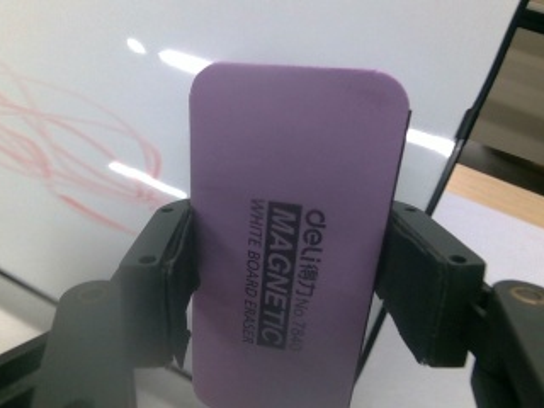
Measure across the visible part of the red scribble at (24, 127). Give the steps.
Actual size ~ 4.6 cm
Endpoints: (6, 166), (45, 82)
Size in the image = sqrt((45 - 6)**2 + (166 - 82)**2) = 93 px
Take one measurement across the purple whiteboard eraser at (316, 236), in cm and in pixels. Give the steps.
Actual size ~ 4.3 cm
Endpoints: (198, 236), (383, 236)
Size in the image = 383 - 198 = 185 px
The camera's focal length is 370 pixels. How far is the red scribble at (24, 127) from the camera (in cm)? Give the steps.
Distance from the camera = focal length * actual size / size in the image = 370 * 4.6 / 93 = 18.3 cm
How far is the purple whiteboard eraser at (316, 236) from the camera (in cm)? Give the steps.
Distance from the camera = focal length * actual size / size in the image = 370 * 4.3 / 185 = 8.6 cm
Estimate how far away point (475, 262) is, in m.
0.07
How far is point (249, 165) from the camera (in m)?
0.08
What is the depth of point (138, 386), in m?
0.18
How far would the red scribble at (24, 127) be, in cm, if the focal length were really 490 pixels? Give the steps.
Distance from the camera = focal length * actual size / size in the image = 490 * 4.6 / 93 = 24.2 cm
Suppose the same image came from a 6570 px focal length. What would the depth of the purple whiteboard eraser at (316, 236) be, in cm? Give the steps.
Distance from the camera = focal length * actual size / size in the image = 6570 * 4.3 / 185 = 152.7 cm
